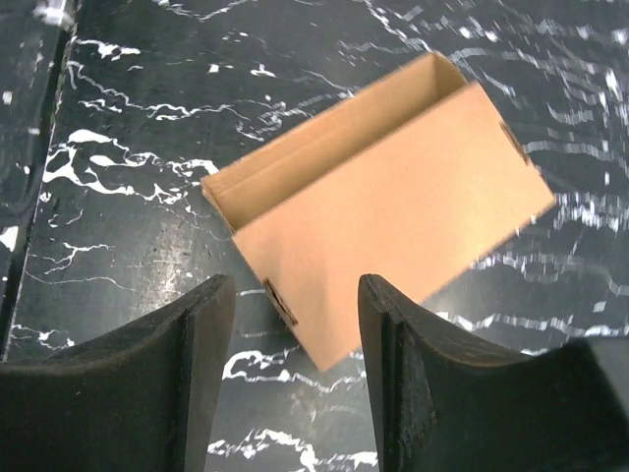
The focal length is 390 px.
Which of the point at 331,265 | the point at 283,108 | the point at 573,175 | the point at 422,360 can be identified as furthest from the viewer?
the point at 573,175

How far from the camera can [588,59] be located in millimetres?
315

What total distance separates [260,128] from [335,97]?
2.36 inches

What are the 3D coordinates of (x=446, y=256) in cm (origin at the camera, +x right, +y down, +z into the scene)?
(7.8, 1.0, 22.9)

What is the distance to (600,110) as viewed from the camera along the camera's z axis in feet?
1.024

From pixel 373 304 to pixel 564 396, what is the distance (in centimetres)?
7.8

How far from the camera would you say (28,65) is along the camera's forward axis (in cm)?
26.0

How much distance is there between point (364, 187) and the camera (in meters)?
0.225

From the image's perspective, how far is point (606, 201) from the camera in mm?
305

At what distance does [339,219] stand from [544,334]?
7.50 inches

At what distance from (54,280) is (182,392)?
20.9cm

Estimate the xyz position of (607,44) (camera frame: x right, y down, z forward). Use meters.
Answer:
(0.243, -0.162, 0.319)

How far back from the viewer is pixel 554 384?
3.9cm

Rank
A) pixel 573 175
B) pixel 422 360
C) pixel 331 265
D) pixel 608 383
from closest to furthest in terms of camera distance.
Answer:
pixel 608 383, pixel 422 360, pixel 331 265, pixel 573 175

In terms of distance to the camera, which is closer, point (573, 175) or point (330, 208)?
point (330, 208)

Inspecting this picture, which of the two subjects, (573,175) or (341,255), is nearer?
(341,255)

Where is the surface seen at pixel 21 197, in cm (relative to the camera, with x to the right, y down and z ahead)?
(-19.3, -2.8, 25.1)

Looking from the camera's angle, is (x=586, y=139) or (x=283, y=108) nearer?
(x=283, y=108)

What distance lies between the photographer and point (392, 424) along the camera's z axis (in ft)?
0.311

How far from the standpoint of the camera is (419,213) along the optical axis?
0.228m

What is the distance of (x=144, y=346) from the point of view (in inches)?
2.82

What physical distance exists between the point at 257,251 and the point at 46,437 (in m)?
0.170
